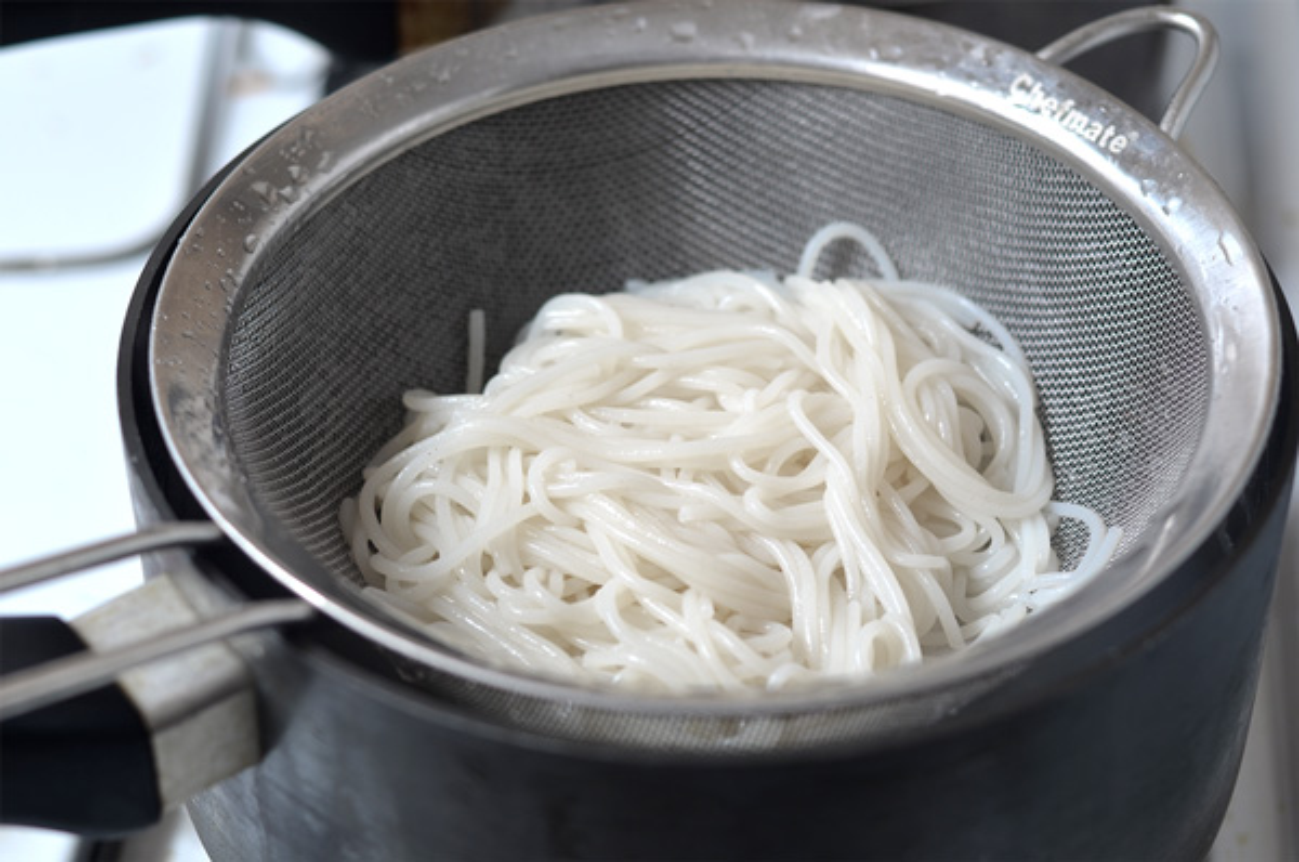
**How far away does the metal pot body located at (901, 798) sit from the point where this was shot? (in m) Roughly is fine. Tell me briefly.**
The depth of the metal pot body located at (901, 798) is 0.34 m.

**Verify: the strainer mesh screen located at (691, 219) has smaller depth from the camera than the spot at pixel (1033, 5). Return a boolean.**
true

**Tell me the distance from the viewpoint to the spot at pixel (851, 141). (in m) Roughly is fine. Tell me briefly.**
From where the picture was taken, the spot at pixel (851, 141) is about 0.48 m away.

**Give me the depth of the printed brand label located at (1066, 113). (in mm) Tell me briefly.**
Measured from the camera, the printed brand label located at (1066, 113) is 438 mm away.

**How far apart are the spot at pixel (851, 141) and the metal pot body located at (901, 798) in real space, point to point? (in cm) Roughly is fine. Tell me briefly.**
The spot at pixel (851, 141) and the metal pot body located at (901, 798) are 18 cm apart.

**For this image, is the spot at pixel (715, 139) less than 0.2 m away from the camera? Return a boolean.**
false

